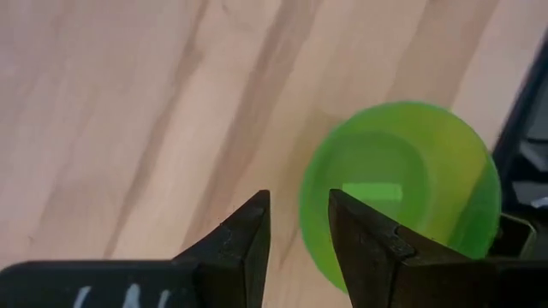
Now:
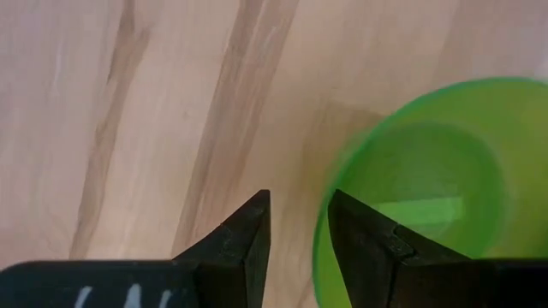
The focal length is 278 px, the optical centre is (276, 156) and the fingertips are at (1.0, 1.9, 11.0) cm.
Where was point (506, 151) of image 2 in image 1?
[428, 154]
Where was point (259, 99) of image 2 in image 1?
[269, 107]
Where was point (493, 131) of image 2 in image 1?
[420, 139]
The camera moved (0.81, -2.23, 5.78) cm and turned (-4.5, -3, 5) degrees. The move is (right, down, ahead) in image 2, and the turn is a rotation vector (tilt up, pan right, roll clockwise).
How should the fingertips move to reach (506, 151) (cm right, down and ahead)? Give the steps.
Same point in image 1: (428, 154)
Lens distortion: small
Corrected for the turn = (428, 154) rotated by (4.5, 3, -5) degrees = (447, 117)
Parallax in x = 447 - 506 = -59 px
Pixels from centre = 447 - 276 = 171 px
Depth = (focal length * move right - pixels from centre * move ahead) / parallax = (278 * 0.81 - 171 * 5.78) / (-59) = (225.18 - 988.38) / (-59) = -763.2 / (-59) = 12.9 cm
Right of the camera = (x - centre x) * depth / focal length = (506 - 276) * 12.9 / 278 = 10.7 cm
Down from the camera = (y - centre y) * depth / focal length = (151 - 156) * 12.9 / 278 = -0.2 cm
Offset = (right, down, depth) - fingertips = (10.7, -0.2, 12.9) - (1.0, 1.9, 11.0) = (9.7, -2.1, 1.9) cm
Between the fingers? no
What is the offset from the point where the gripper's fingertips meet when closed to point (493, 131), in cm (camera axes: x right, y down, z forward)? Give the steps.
Same point in image 1: (420, 139)
Lens distortion: small
Corrected for the turn = (420, 139) rotated by (4.5, 3, -5) degrees = (437, 102)
Parallax in x = 437 - 493 = -56 px
Pixels from centre = 437 - 276 = 161 px
Depth = (focal length * move right - pixels from centre * move ahead) / parallax = (278 * 0.81 - 161 * 5.78) / (-56) = (225.18 - 930.58) / (-56) = -705.4 / (-56) = 12.6 cm
Right of the camera ≈ 10.0 cm
Down from the camera ≈ -1.2 cm
Offset = (right, down, depth) - fingertips = (10.0, -1.2, 12.6) - (1.0, 1.9, 11.0) = (9.0, -3.1, 1.6) cm
Between the fingers? no
